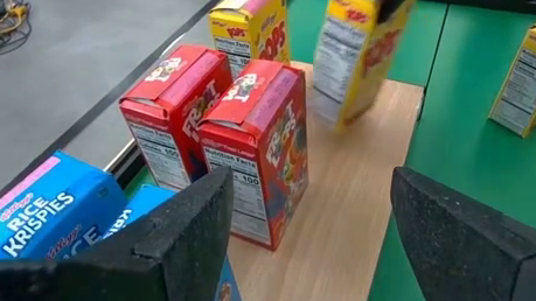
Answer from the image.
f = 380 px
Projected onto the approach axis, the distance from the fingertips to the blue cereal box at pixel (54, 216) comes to 2.1 in.
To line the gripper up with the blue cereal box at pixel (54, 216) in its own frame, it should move 4.6 in left and 1.9 in down.
